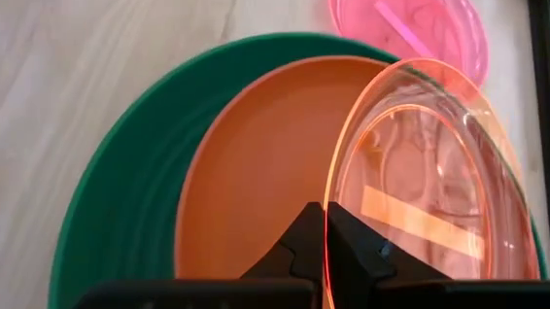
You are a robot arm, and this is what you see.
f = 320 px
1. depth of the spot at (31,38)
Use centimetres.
Roughly 17.6 cm.
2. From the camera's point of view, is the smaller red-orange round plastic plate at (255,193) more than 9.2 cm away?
Yes.
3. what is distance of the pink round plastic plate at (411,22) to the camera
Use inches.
Roughly 10.2 in.
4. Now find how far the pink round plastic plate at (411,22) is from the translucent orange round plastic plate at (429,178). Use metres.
Roughly 0.168 m.
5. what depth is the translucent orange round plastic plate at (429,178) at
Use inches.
Roughly 5.9 in.
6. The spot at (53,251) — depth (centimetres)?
Roughly 15.3 cm.
